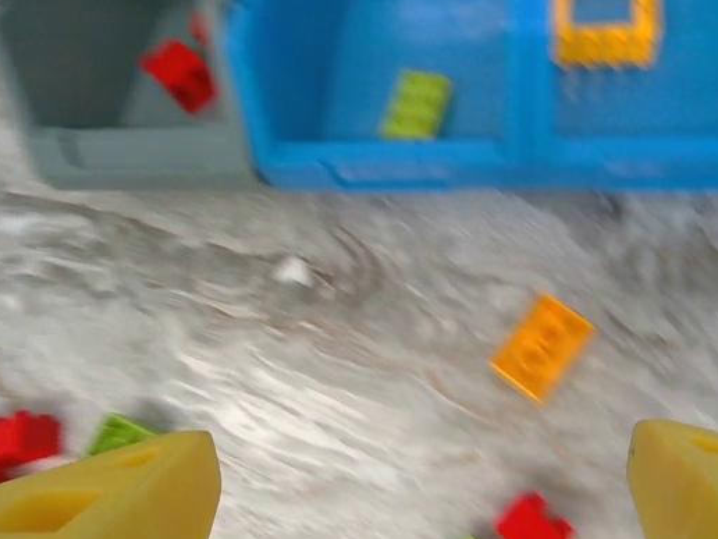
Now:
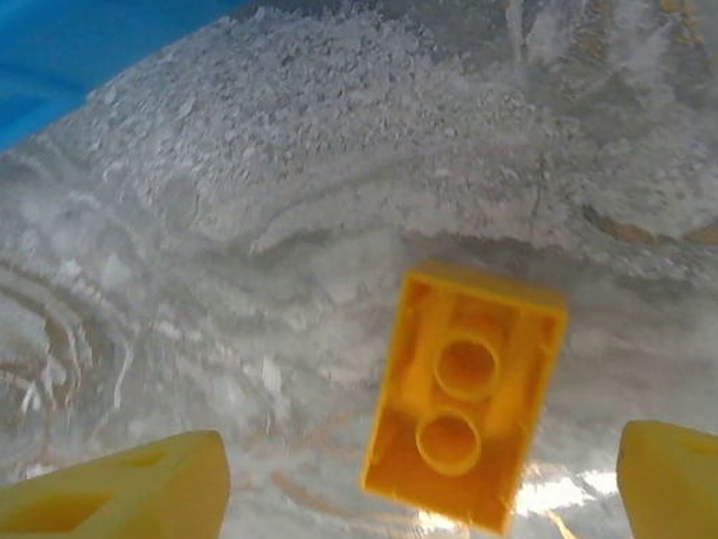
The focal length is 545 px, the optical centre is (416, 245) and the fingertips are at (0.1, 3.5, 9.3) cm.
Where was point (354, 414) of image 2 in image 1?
[480, 355]
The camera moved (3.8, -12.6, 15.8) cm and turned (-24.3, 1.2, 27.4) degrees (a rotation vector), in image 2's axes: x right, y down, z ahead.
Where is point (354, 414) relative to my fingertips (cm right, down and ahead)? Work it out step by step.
In image 1: (480, 355)
Lens distortion: small
Without the rotation = (480, 355) rotated by (24.3, -1.2, -27.4) degrees = (458, 89)
Parallax in y = 89 - 414 = -325 px
Pixels from centre = 89 - 245 = -156 px
Depth = (focal length * move down - pixels from centre * move ahead) / parallax = (545 * (-12.6) - (-156) * 15.8) / (-325) = (-6867 - (-2464.8)) / (-325) = -4402.2 / (-325) = 13.5 cm
Right of the camera = (x - centre x) * depth / focal length = (354 - 416) * 13.5 / 545 = -1.5 cm
Down from the camera = (y - centre y) * depth / focal length = (414 - 245) * 13.5 / 545 = 4.2 cm
From the fingertips = (right, down, depth) - fingertips = (-1.5, 4.2, 13.5) - (0.1, 3.5, 9.3) = (-1.6, 0.7, 4.2) cm
Between the fingers? no
